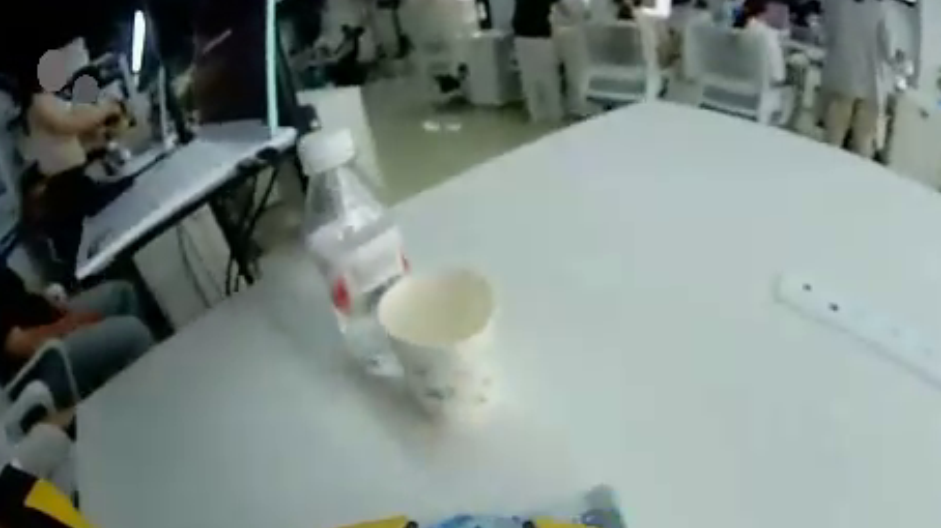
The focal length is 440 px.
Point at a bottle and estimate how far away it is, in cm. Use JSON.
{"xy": [351, 235], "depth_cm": 24.9}
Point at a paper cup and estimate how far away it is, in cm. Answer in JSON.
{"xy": [434, 317], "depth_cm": 25.2}
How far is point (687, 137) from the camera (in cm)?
64.3
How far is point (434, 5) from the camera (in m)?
3.656
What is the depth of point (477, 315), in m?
0.239
